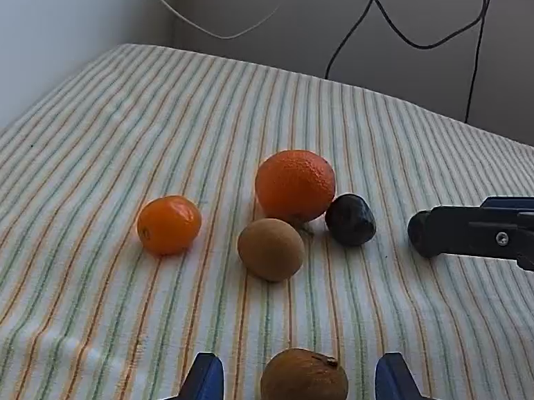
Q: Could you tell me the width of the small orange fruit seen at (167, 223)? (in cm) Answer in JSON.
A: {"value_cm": 2.7}
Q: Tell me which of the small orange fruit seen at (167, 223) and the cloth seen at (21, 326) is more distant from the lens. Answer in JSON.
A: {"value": "small orange fruit"}
